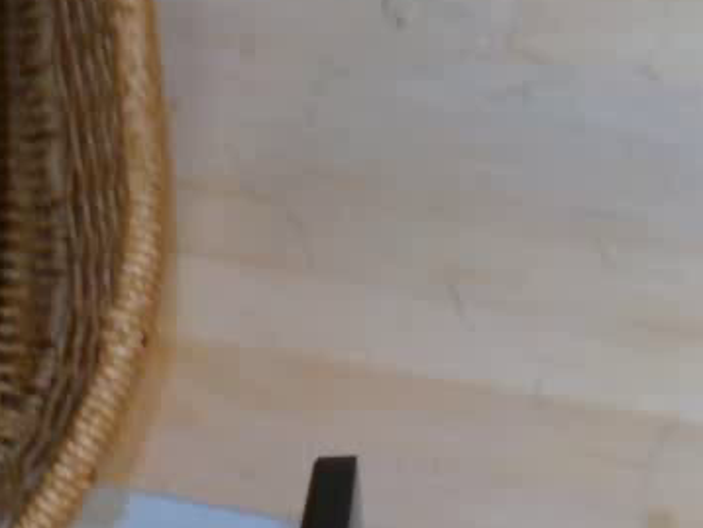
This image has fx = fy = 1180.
the spot at pixel x=535, y=293 depth estimate: 335mm
more remote of the spot at pixel x=81, y=474 and the spot at pixel x=234, y=499: the spot at pixel x=234, y=499
true distance the spot at pixel x=234, y=499 to the spot at pixel x=81, y=474: 64mm
estimated depth of the spot at pixel x=356, y=136: 355mm
